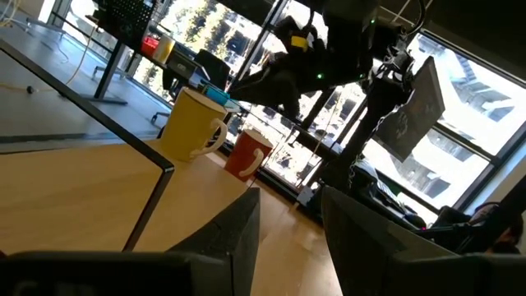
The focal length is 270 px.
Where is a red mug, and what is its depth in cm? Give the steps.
Pixel: (252, 148)
Endpoints: (234, 145), (260, 163)
Apparent span = √((260 − 234)² + (163 − 145)²) = 32 px
Physical span ≈ 8.5 cm
Distance = focal length × physical span ÷ apparent span = 270 × 8.5 ÷ 32 = 71.7 cm
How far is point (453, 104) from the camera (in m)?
2.92
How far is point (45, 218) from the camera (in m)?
0.24
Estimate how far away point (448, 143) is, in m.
3.01
